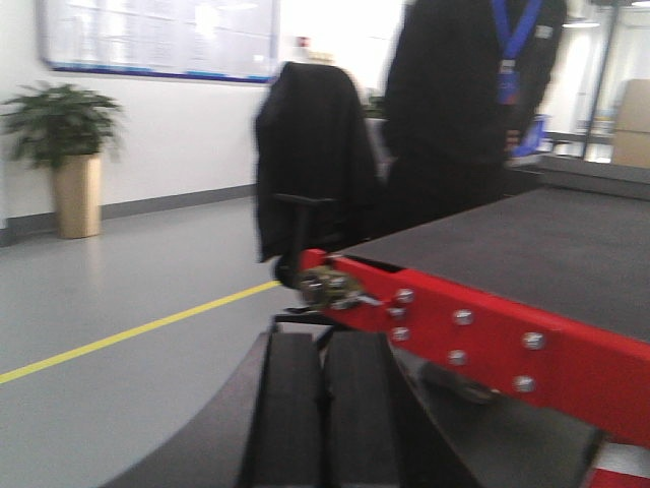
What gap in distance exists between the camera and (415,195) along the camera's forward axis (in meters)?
1.483

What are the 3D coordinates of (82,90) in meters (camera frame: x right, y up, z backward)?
(-1.375, 0.780, -2.991)

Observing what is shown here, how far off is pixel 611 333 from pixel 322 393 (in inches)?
22.86

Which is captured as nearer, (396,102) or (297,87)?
(396,102)

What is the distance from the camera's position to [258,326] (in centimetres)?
204.1

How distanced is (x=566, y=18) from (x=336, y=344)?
5.521ft

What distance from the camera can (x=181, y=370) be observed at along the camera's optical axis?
1.711m

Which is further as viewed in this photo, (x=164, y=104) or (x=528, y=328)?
(x=164, y=104)

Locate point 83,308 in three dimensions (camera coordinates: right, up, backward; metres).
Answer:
(-0.973, -0.363, -2.125)

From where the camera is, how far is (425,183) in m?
1.466

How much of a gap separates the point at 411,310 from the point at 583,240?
492 millimetres

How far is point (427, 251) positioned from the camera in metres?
0.818

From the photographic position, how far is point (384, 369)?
0.096m

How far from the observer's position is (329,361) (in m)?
0.099

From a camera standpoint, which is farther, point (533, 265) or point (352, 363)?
point (533, 265)

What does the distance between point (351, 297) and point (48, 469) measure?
1.034 metres

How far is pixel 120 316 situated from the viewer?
6.781 feet
